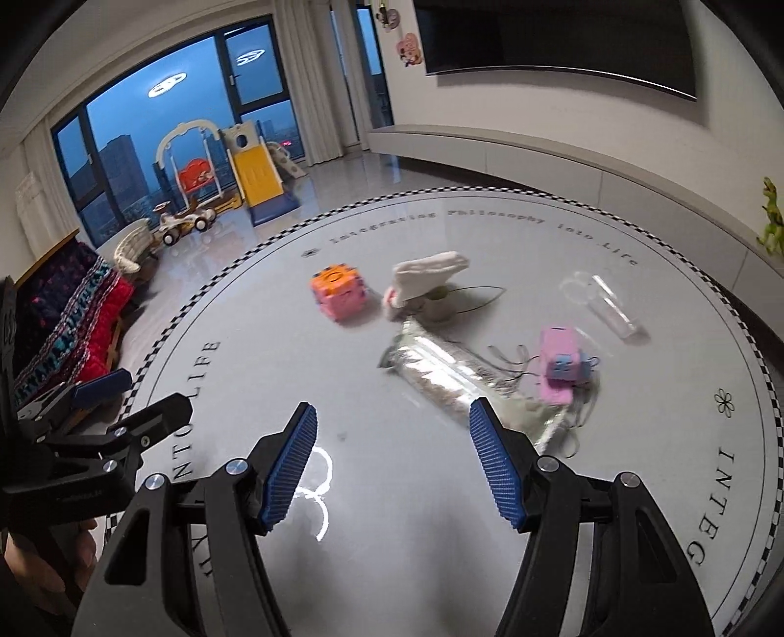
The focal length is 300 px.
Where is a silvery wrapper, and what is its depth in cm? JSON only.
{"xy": [453, 377], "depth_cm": 18.7}
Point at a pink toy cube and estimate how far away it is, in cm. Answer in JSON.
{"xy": [338, 286], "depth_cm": 26.2}
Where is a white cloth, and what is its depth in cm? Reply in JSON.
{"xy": [317, 115], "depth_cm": 267.4}
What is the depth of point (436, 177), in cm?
194.2
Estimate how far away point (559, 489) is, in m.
0.062
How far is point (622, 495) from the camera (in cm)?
5.5
